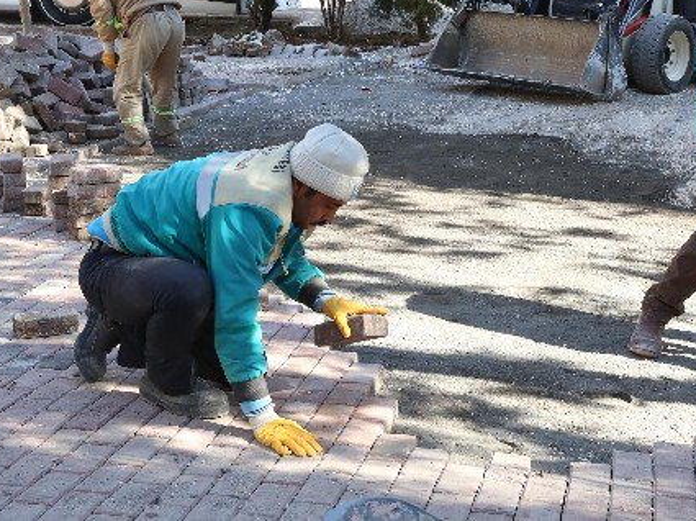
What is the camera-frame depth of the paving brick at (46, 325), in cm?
522.3
